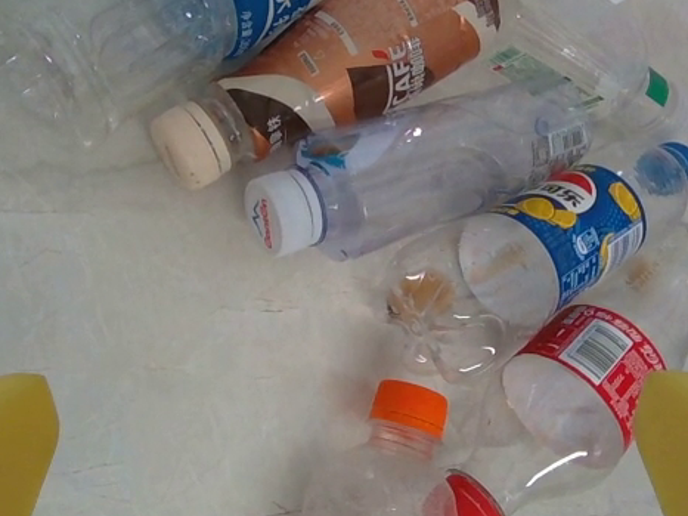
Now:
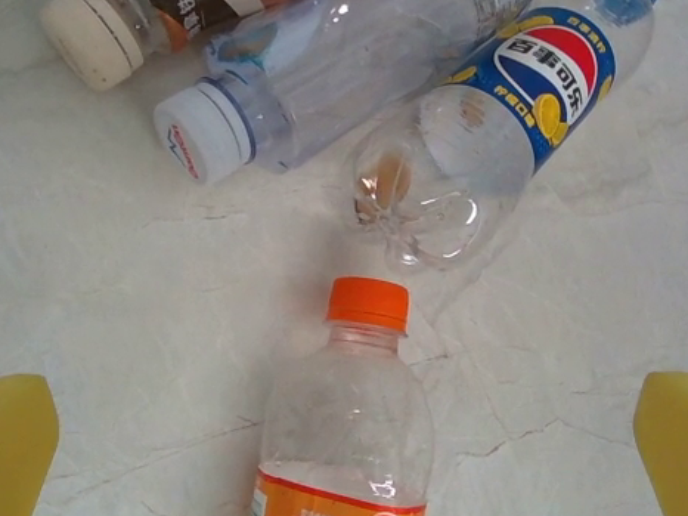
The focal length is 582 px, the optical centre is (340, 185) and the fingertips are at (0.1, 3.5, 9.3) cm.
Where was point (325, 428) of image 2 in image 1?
out of view
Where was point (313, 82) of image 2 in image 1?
[383, 187]
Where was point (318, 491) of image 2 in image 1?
out of view
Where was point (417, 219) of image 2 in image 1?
[454, 332]
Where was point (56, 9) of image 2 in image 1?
[165, 120]
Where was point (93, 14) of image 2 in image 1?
[196, 126]
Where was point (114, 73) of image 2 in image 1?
[206, 176]
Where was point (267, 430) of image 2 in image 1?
out of view
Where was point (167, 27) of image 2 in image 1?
[255, 141]
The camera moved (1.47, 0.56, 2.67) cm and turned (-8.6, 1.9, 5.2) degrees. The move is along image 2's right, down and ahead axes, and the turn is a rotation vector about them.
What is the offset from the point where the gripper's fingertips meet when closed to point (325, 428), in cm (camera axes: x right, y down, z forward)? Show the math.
In image 1: out of view, so can't triangulate
Estimated depth ≈ 19.5 cm
Right of the camera = (x - centre x) · depth / focal length = (325 - 340) · 19.5 / 582 = -0.5 cm
Down from the camera = (y - centre y) · depth / focal length = (428 - 185) · 19.5 / 582 = 8.1 cm
From the fingertips = (right, down, depth) - fingertips = (-0.5, 8.1, 19.5) - (0.1, 3.5, 9.3) = (-0.6, 4.6, 10.2) cm
Between the fingers? no
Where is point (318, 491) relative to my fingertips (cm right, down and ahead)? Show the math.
In image 1: out of view, so can't triangulate
Estimated depth ≈ 18.1 cm
Right of the camera = (x - centre x) · depth / focal length = (318 - 340) · 18.1 / 582 = -0.7 cm
Down from the camera = (y - centre y) · depth / focal length = (491 - 185) · 18.1 / 582 = 9.5 cm
From the fingertips = (right, down, depth) - fingertips = (-0.7, 9.5, 18.1) - (0.1, 3.5, 9.3) = (-0.8, 6.0, 8.8) cm
Between the fingers? no
